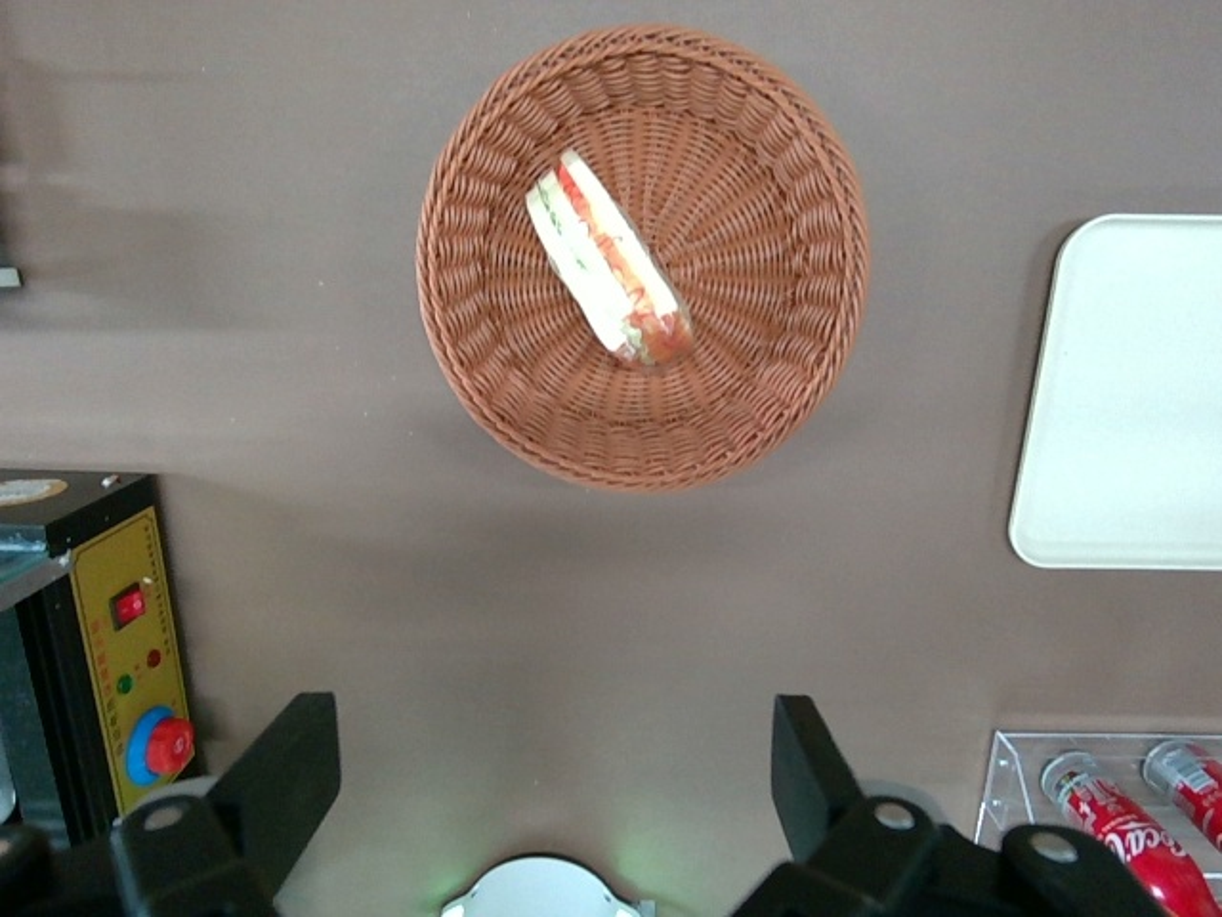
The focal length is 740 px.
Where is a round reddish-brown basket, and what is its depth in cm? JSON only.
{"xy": [764, 383], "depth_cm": 53.0}
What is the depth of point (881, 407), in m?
0.561
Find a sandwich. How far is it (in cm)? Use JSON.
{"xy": [608, 262], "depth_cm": 43.6}
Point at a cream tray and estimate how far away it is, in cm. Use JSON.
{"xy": [1137, 402], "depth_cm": 55.4}
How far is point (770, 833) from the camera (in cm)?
68.0
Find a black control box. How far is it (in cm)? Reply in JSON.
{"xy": [96, 650], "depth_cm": 51.5}
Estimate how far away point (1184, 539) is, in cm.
58.6
